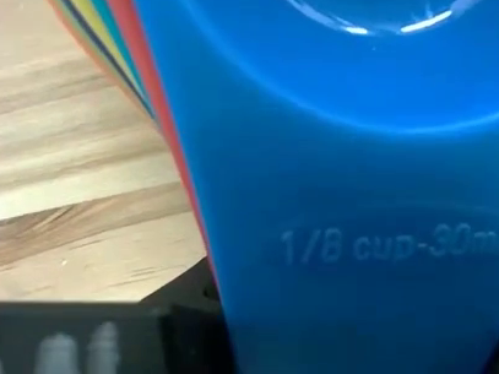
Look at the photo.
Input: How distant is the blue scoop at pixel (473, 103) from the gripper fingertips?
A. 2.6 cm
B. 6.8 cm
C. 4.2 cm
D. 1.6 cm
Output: B.
